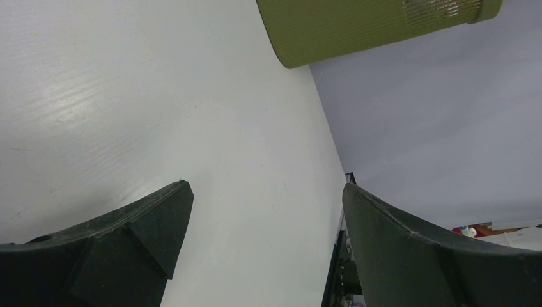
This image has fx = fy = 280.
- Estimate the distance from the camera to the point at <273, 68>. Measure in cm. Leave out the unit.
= 44.4
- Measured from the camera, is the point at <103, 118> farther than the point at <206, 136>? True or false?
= False.
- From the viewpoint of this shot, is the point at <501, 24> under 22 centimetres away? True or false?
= False.
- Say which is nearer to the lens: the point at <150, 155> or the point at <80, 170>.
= point at <80, 170>
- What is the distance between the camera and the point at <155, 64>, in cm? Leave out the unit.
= 23.5
